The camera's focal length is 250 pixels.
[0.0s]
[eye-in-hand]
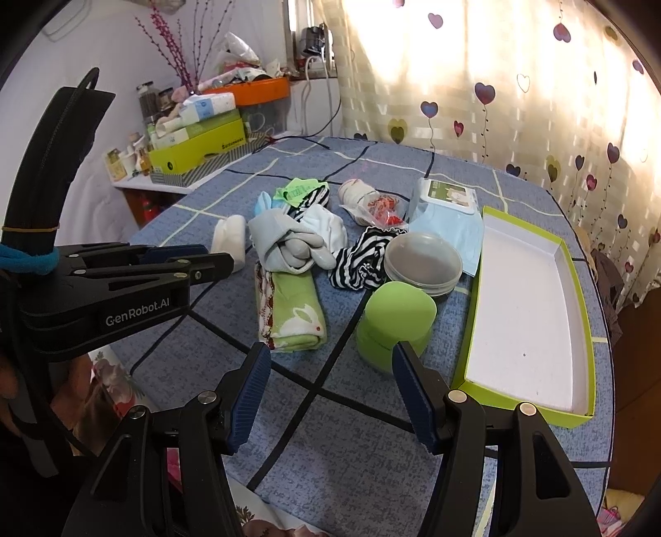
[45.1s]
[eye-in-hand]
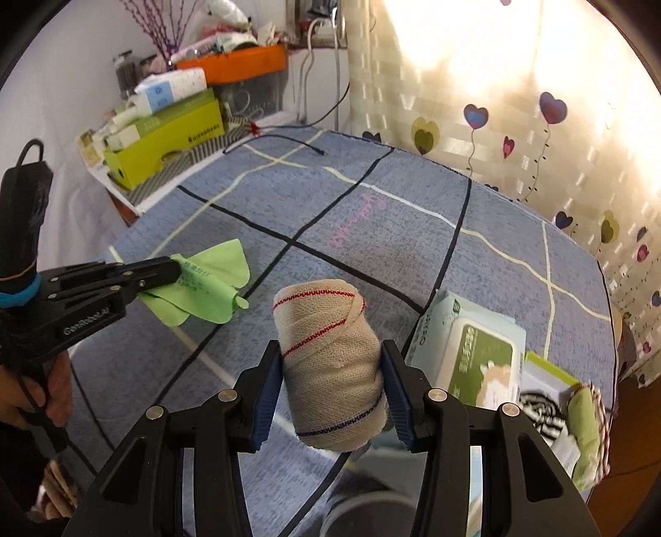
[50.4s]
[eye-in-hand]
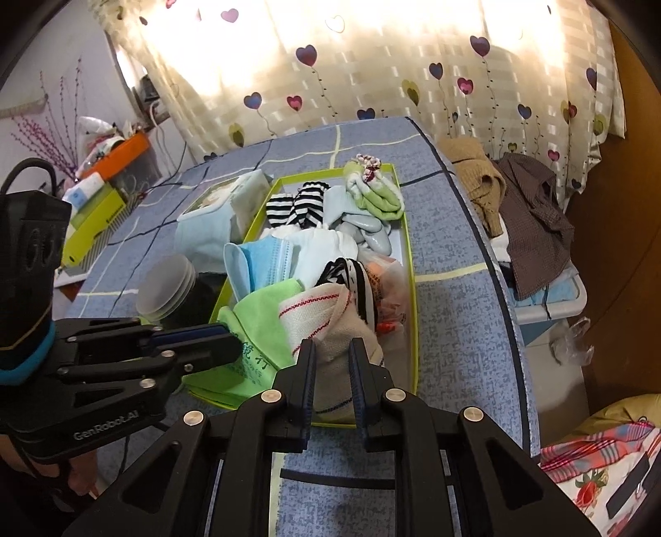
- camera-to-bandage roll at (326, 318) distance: 131 millimetres.
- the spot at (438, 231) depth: 230 millimetres.
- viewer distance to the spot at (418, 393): 150 millimetres.
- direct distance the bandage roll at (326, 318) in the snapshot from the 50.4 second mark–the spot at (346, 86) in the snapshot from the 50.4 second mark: 627 millimetres.
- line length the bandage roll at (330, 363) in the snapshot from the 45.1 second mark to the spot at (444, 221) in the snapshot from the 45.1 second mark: 299 millimetres.
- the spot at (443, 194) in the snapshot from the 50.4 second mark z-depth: 258 millimetres.
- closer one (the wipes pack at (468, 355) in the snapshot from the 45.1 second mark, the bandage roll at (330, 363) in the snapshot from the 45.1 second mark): The bandage roll.
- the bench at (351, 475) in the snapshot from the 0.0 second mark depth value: 139 millimetres.
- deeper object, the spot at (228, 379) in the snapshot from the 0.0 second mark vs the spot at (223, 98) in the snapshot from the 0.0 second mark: The spot at (223, 98) in the snapshot from the 0.0 second mark.
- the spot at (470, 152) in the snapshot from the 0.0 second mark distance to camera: 585 millimetres.
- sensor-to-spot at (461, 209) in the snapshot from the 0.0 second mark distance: 236 millimetres.
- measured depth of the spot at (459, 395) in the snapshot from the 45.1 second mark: 131 millimetres.
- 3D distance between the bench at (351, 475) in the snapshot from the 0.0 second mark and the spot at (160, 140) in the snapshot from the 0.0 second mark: 789 millimetres.
